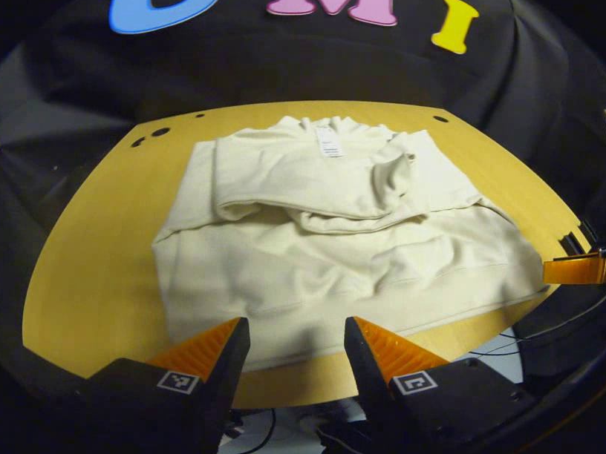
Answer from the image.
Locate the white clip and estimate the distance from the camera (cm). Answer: I can't see the white clip here.
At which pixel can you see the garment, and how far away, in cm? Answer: x=337, y=242, 24.7 cm
